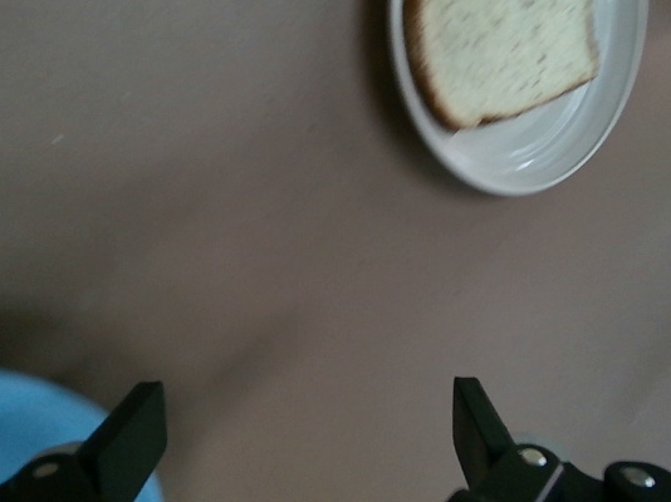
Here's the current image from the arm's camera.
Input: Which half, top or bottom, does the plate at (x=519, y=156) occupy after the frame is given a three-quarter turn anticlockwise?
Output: bottom
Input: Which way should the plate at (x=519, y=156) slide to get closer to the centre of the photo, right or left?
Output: left
